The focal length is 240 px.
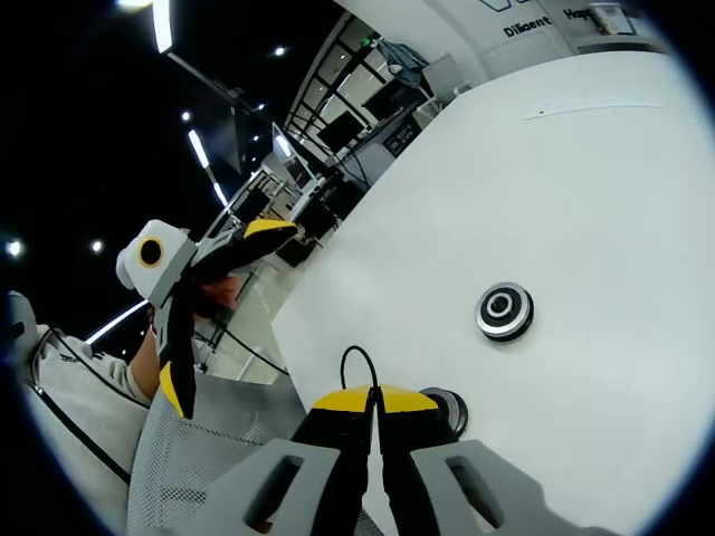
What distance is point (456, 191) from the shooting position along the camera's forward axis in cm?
31.5

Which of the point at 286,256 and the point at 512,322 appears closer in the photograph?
the point at 512,322

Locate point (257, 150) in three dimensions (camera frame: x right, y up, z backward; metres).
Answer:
(-2.565, 2.872, -4.480)

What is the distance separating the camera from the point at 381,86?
8.541 feet

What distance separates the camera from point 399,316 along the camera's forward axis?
244 mm

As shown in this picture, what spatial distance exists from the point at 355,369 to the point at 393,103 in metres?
2.748

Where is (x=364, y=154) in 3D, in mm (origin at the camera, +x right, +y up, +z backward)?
(-41, 1143, -2051)

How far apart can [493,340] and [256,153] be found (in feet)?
19.419

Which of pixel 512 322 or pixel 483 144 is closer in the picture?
pixel 512 322

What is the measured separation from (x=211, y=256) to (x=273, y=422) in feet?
0.683

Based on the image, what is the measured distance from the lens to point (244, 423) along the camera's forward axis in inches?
8.37

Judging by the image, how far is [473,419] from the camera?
0.123m

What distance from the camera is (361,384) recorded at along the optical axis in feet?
0.716

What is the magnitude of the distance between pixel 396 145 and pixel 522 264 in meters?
2.145

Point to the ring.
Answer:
(355, 350)

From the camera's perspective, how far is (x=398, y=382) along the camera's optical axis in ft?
0.621

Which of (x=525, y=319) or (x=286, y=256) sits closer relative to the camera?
(x=525, y=319)

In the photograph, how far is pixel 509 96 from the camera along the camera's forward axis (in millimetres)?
402
